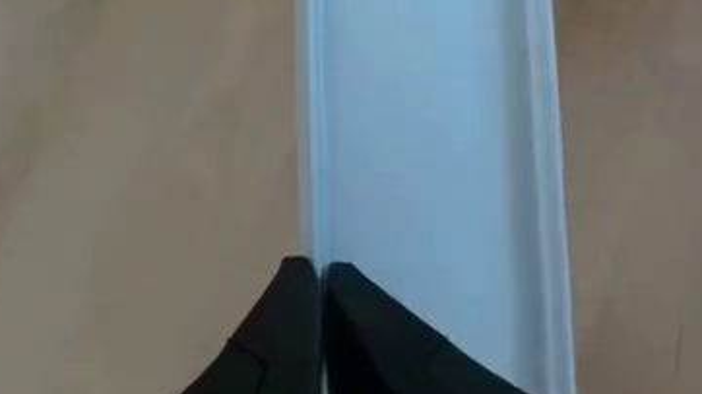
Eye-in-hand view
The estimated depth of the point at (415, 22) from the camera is 15 cm.
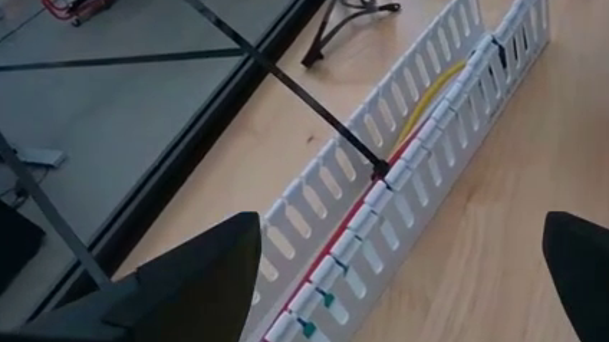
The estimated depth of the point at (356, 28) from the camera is 41 cm.
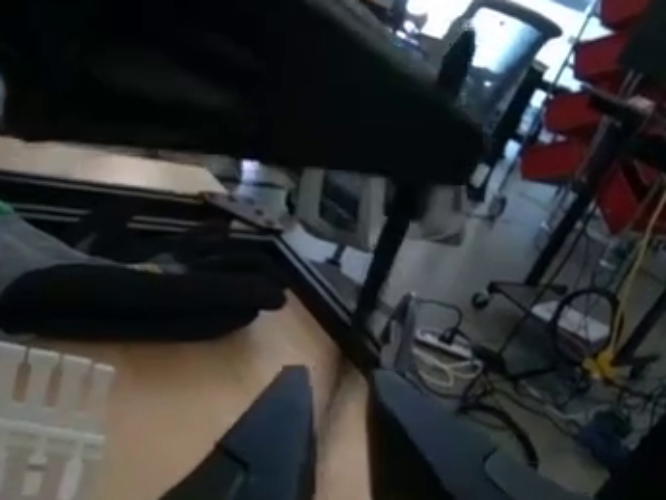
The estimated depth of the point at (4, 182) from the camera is 43 cm.
